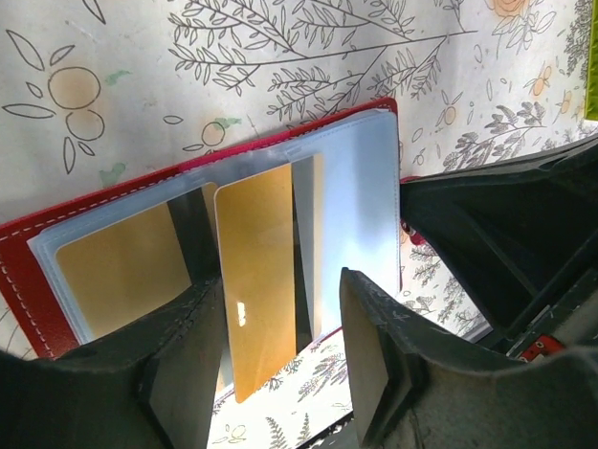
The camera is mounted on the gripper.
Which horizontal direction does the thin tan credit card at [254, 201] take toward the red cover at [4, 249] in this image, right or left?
Left.
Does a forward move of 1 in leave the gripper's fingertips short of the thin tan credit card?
No.
